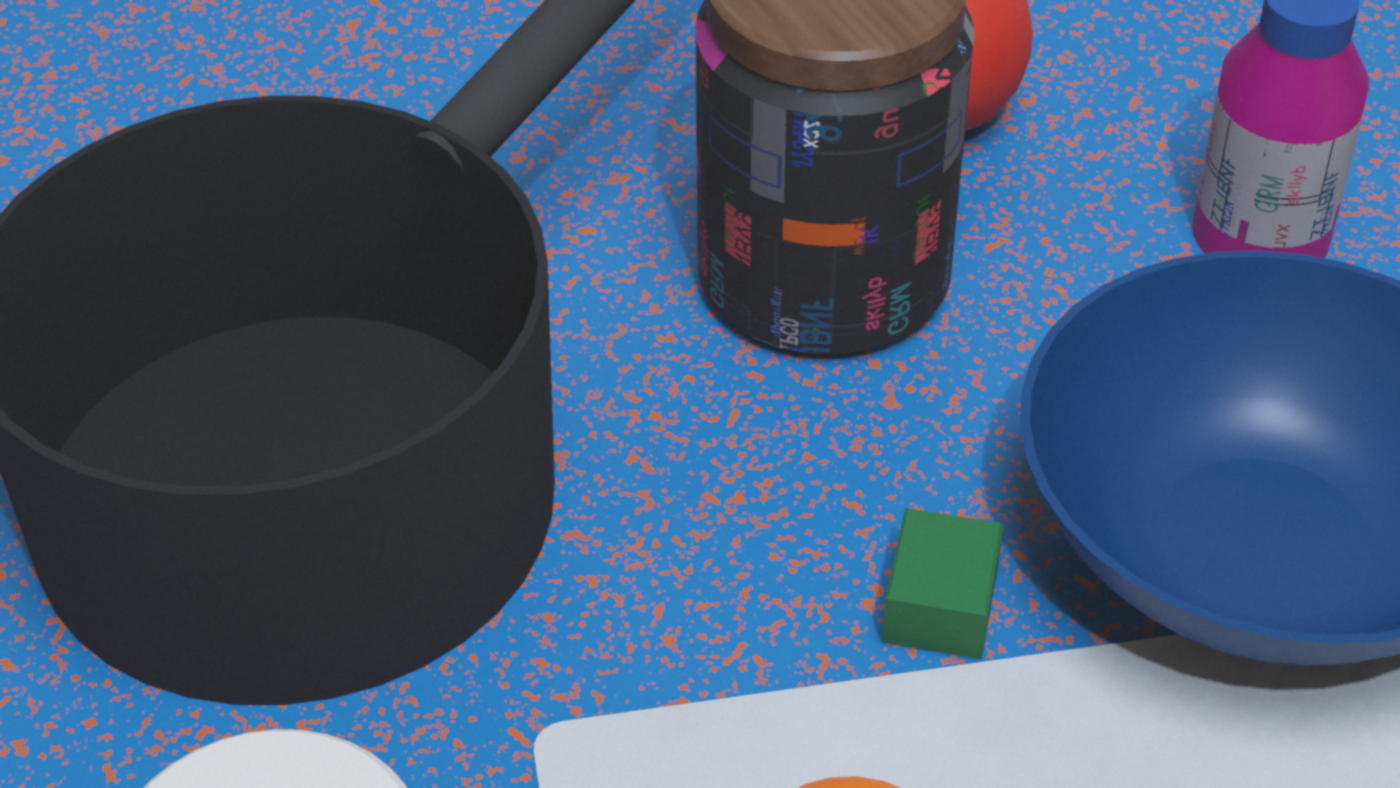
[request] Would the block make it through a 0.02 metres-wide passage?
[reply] no
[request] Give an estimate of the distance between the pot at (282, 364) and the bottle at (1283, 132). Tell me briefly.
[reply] That's roughly 0.340 metres.
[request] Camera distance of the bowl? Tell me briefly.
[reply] Close to 0.757 metres.
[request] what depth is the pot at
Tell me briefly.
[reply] Around 0.789 metres.
